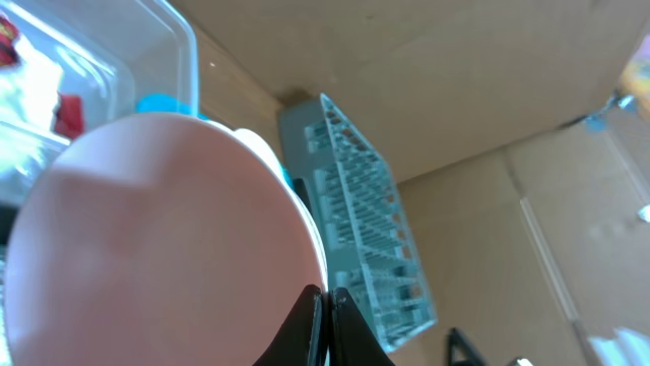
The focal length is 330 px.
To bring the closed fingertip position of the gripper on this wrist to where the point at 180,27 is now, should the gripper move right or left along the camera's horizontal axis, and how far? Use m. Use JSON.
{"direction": "left", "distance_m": 0.135}

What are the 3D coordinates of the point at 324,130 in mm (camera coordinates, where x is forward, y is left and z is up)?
(639, 3, 104)

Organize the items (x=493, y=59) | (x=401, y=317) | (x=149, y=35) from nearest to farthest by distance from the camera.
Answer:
(x=149, y=35) → (x=493, y=59) → (x=401, y=317)

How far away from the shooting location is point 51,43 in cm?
28.8

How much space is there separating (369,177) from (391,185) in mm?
182

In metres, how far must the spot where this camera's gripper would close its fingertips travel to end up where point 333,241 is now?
0.480

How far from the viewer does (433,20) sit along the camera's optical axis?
60.7cm

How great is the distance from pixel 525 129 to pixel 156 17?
1.129 m

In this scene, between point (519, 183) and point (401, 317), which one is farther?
point (519, 183)

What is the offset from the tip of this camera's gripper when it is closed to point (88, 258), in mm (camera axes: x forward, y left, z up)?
(45, 101, 2)

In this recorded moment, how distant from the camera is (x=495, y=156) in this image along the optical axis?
1.169 m

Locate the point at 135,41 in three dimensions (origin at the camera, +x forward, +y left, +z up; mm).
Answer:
(317, 185, 139)

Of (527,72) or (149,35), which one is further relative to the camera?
(527,72)

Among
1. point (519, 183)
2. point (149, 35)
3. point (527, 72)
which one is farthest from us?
point (519, 183)

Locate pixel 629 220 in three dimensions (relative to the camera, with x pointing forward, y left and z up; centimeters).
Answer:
(96.4, -89.4, -10.5)

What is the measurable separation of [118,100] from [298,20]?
1.097 ft

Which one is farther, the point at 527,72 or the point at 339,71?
the point at 527,72

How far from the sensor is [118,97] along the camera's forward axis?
331mm

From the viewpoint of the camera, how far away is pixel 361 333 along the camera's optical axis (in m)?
0.065

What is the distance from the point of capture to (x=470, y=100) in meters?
0.866

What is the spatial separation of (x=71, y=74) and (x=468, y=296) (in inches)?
45.06

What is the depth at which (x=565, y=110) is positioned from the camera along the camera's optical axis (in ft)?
3.322

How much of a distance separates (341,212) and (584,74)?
0.781m

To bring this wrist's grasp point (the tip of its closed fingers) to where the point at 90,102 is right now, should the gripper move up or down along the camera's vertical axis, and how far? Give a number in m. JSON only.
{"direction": "up", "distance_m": 0.110}

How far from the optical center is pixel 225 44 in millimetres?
567

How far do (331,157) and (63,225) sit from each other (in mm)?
505

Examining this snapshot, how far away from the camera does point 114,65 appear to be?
0.332 meters
